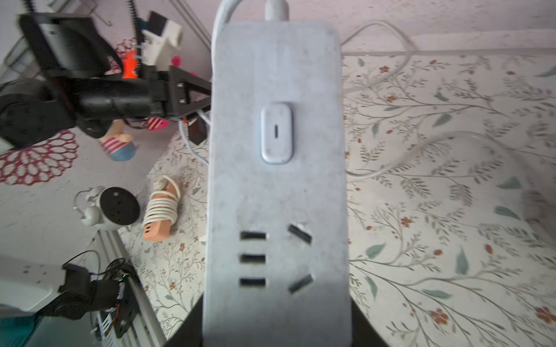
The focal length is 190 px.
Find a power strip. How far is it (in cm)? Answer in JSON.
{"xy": [276, 291], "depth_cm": 5.9}
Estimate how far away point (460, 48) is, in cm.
35.6
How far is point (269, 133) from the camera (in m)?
0.065
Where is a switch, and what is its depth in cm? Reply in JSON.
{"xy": [276, 118], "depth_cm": 6.5}
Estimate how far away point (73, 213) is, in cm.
64.1
